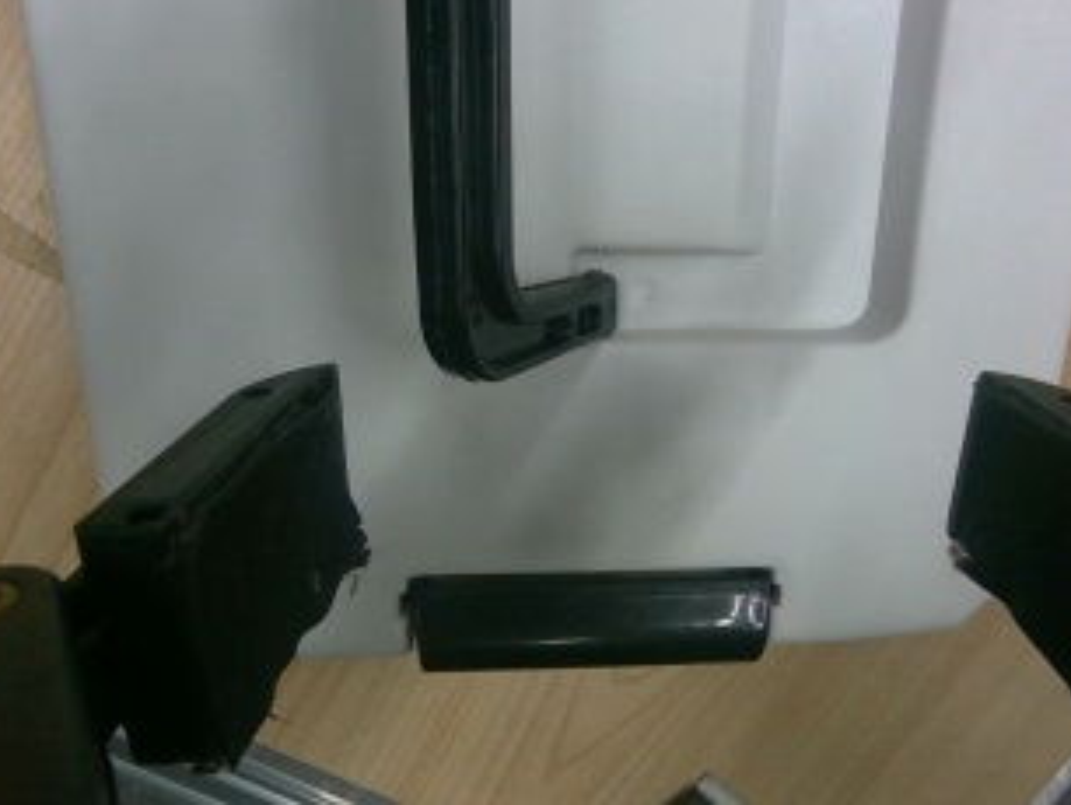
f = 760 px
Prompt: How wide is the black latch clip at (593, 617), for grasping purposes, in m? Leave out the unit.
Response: 0.018

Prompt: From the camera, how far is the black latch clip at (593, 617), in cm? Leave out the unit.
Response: 14.3

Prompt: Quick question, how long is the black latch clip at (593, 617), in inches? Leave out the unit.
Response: 2.7

